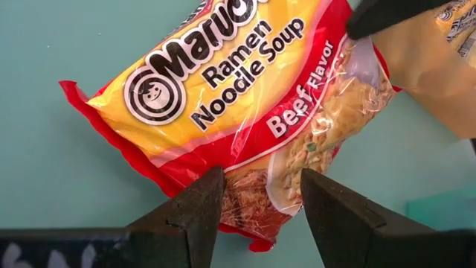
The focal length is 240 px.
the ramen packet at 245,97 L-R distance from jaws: 8mm left
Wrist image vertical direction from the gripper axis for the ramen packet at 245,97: Up
